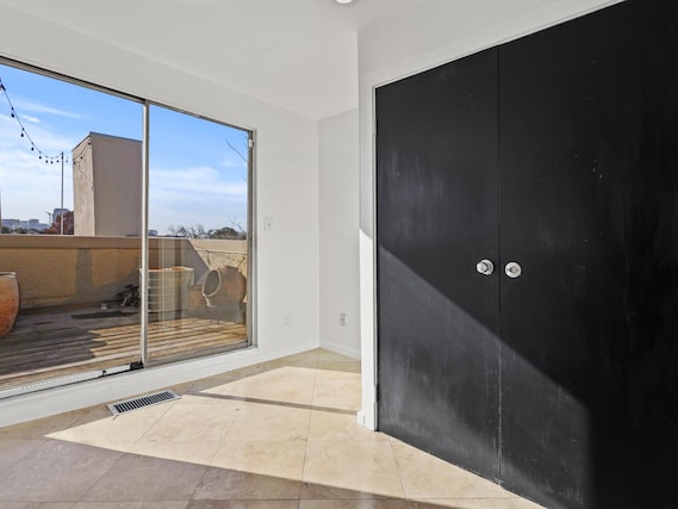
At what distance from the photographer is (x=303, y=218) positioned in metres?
4.06

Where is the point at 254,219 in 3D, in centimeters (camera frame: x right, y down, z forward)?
(-80, -33, 369)

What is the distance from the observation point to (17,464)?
1978 mm

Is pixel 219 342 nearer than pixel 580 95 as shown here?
No

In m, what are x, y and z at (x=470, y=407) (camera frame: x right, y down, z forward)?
(0.64, 0.75, 1.88)

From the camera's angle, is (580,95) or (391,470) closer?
(580,95)

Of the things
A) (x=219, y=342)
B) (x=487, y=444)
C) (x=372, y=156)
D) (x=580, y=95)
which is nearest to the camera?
(x=580, y=95)

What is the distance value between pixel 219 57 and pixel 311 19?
2.92 ft

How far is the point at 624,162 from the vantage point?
4.65ft

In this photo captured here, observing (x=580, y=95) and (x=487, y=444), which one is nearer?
(x=580, y=95)

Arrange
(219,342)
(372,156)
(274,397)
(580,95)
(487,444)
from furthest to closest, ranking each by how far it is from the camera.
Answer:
(219,342) > (274,397) > (372,156) > (487,444) > (580,95)

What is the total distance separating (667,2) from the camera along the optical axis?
1.33 metres

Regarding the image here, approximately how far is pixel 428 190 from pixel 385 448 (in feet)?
4.67

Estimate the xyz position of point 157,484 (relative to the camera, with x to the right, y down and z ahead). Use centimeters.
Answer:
(-84, 107, 182)

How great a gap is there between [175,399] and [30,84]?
7.52 ft

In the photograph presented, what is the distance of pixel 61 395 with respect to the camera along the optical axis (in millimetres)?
2576

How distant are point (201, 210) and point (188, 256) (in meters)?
0.42

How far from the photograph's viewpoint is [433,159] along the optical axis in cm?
202

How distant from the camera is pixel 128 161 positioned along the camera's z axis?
300 centimetres

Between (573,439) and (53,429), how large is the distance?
2788 millimetres

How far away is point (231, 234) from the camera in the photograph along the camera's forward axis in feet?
11.8

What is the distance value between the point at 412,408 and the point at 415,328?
0.44m

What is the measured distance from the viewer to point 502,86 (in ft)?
5.76
